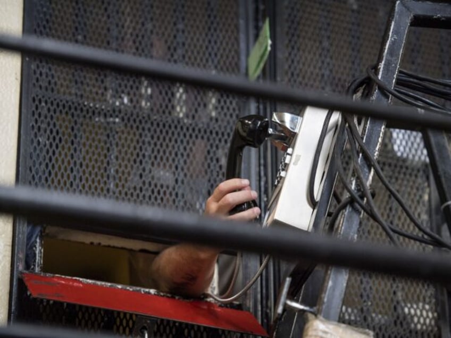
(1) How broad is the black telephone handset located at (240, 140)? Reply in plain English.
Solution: Probably around 0.06 metres.
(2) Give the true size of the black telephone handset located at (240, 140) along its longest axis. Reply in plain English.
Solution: It's 0.20 metres long.
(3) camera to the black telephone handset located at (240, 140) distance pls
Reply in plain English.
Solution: Its depth is about 2.44 metres.
